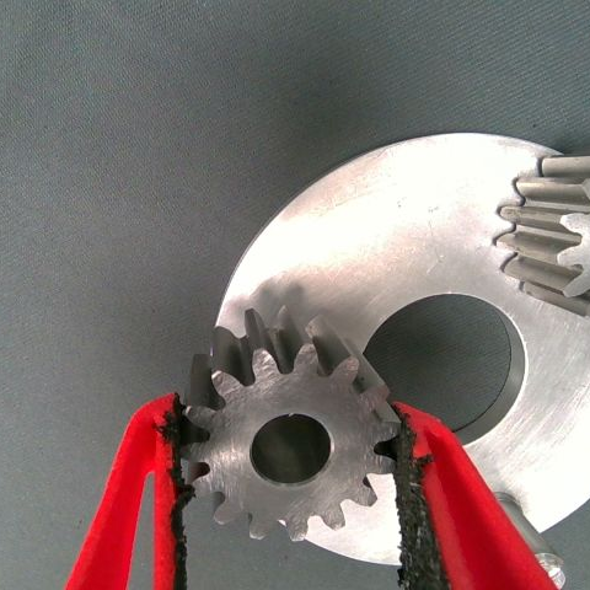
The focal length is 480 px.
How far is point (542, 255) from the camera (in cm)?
11.3
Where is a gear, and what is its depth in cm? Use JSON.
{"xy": [574, 235], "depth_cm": 10.7}
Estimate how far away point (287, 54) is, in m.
0.125
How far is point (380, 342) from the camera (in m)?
0.142
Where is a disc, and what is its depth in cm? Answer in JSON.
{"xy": [390, 246], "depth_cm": 13.1}
